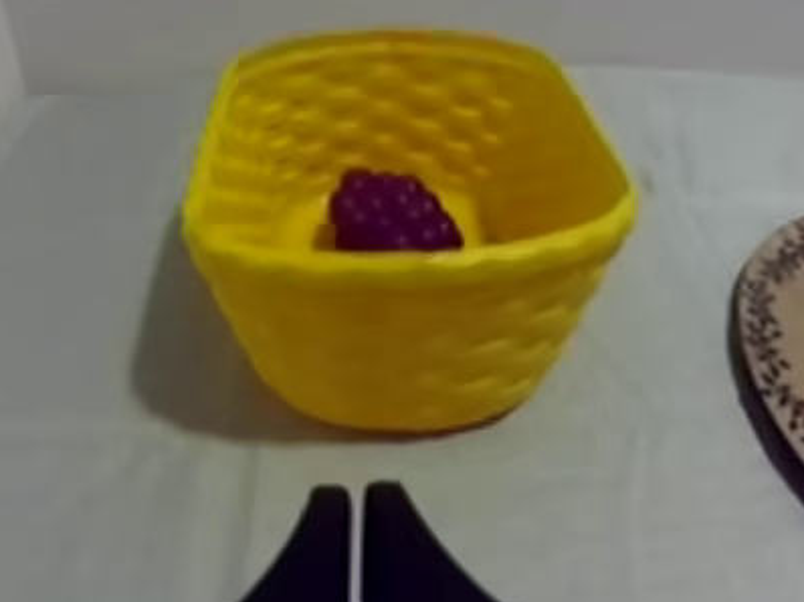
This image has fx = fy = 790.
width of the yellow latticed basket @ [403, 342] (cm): 17.8
